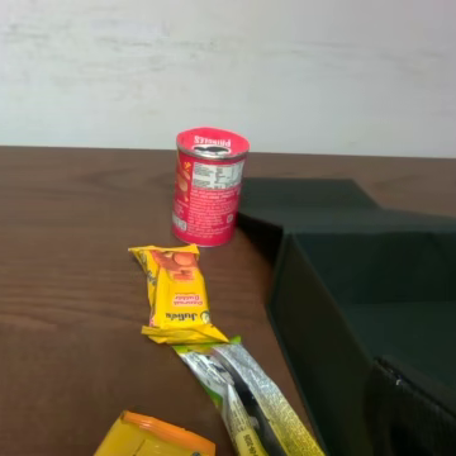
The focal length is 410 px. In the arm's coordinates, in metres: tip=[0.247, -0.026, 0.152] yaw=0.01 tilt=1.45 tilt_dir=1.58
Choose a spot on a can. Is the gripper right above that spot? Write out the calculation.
Can: pixel (213, 150)
Where the gripper would land: below the image
Error right in the image ≈ 0.042 m
Error up in the image ≈ 0.300 m
Image right, in the arm's axes = (cos(yaw), sin(yaw)) = (cos(0.01), sin(0.01)) = (1.000, 0.010)
Image up, in the arm's axes = (-sin(yaw), cos(yaw)) = (-0.010, 1.000)
Move = error right · image right + error up · image up = 0.042 · (1.000, 0.010) + 0.300 · (-0.010, 1.000) = (0.039, 0.300) m
New position = tip + move = (0.247, -0.026) + (0.039, 0.300) = (0.286, 0.274) m
Distance to move = √(0.039² + 0.300²) = 0.303 m
Lined up (within 0.02 m)? 0.303 ≥ 0.02, so no
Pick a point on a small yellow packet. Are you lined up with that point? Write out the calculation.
Small yellow packet: pixel (176, 289)
Where the gripper would land: below the image
Error right in the image ≈ 0.013 m
Error up in the image ≈ 0.181 m
Image right, in the arm's axes = (cos(yaw), sin(yaw)) = (cos(0.01), sin(0.01)) = (1.000, 0.010)
Image up, in the arm's axes = (-sin(yaw), cos(yaw)) = (-0.010, 1.000)
Move = error right · image right + error up · image up = 0.013 · (1.000, 0.010) + 0.181 · (-0.010, 1.000) = (0.011, 0.181) m
New position = tip + move = (0.247, -0.026) + (0.011, 0.181) = (0.258, 0.155) m
Distance to move = √(0.011² + 0.181²) = 0.181 m
Lined up (within 0.02 m)? 0.181 ≥ 0.02, so no
